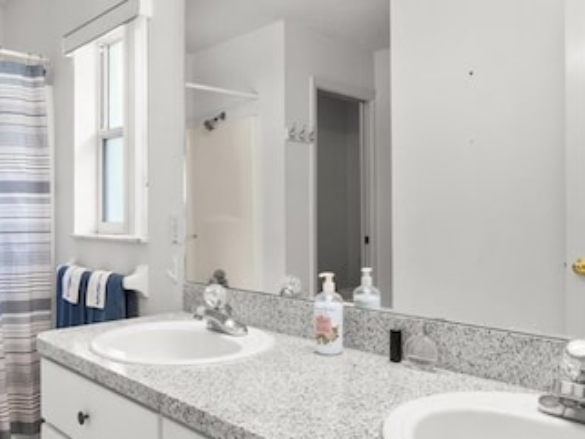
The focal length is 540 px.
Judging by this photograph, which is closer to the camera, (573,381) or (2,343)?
(573,381)

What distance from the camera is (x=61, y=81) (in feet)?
8.50

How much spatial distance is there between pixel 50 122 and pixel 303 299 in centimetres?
184

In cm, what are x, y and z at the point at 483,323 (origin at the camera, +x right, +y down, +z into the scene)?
(40, 22, 116)

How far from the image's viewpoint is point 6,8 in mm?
3098

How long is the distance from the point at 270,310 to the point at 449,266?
0.57 m

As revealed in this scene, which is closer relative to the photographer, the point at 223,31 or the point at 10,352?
the point at 223,31

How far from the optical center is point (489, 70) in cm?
118

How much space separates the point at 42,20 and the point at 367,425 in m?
2.74

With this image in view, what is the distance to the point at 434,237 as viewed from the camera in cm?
126

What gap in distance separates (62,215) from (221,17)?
4.65 ft

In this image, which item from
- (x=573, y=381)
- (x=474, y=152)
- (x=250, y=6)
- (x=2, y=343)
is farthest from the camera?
(x=2, y=343)

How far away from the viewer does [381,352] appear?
1.31 meters

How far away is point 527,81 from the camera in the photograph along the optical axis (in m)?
1.13

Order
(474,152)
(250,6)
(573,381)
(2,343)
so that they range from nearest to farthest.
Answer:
1. (573,381)
2. (474,152)
3. (250,6)
4. (2,343)

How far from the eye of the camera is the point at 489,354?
1132mm

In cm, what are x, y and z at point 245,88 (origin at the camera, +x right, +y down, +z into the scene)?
(-15, -41, 169)

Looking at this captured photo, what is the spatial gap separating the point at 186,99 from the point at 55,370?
99cm

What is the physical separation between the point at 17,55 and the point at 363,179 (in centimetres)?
195

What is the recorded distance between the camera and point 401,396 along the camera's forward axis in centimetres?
100

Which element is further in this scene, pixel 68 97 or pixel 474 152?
pixel 68 97

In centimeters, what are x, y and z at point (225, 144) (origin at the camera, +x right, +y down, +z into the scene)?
(-23, -25, 175)

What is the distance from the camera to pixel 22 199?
8.07ft
